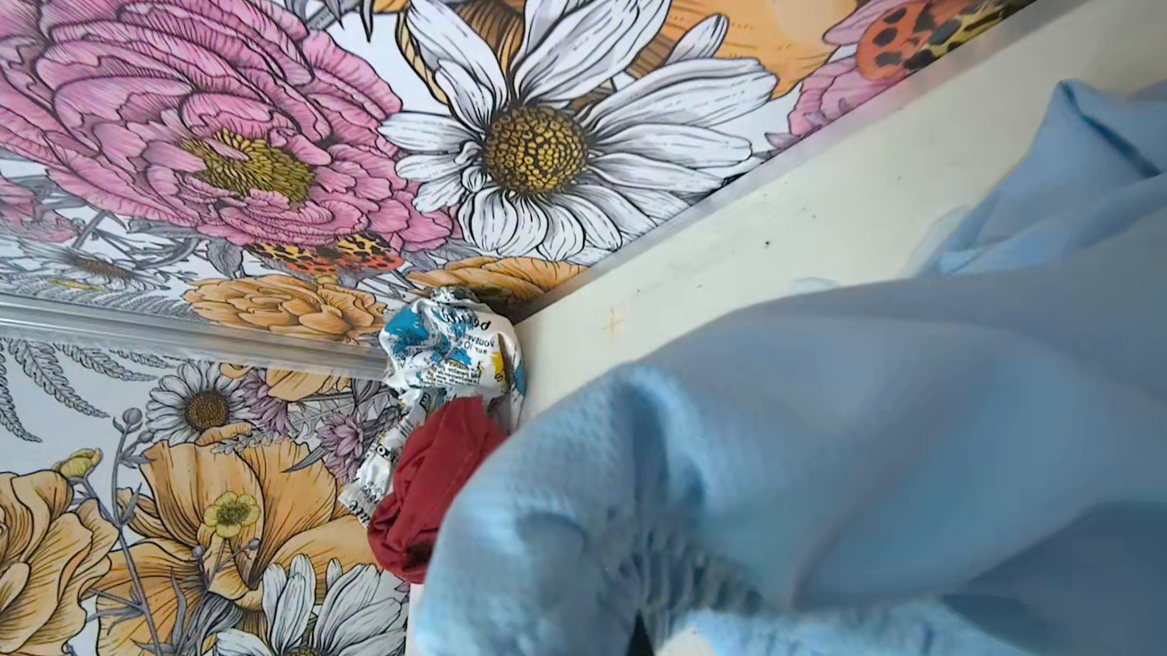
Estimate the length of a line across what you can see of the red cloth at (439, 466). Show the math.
Physical size: about 22.2 cm
Opposite edges: (383, 566), (479, 398)
Size in the image = sqrt((479 - 383)^2 + (566 - 398)^2) = 193 px
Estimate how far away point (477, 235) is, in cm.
51.9
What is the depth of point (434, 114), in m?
0.356
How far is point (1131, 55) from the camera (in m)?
0.224
